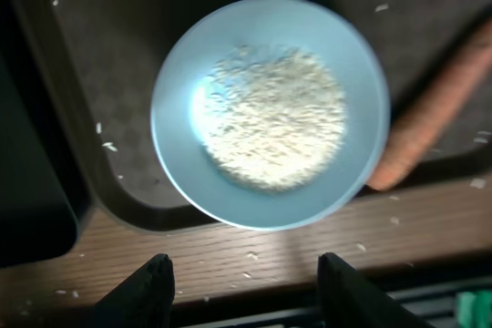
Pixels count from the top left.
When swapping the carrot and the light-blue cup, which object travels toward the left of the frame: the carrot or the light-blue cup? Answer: The carrot
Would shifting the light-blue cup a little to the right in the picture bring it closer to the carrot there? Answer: Yes
